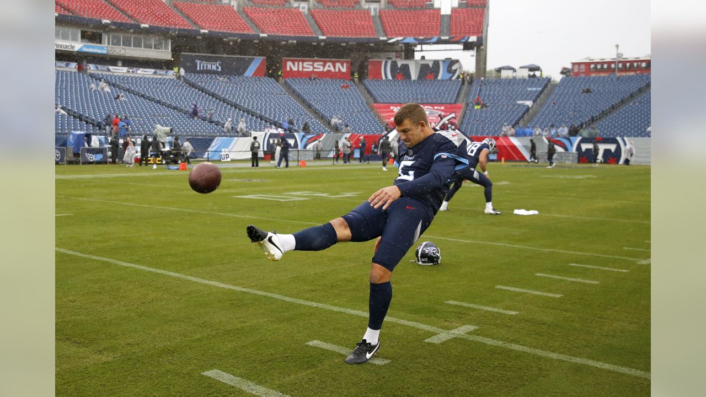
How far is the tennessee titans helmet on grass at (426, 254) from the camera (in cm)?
748.0
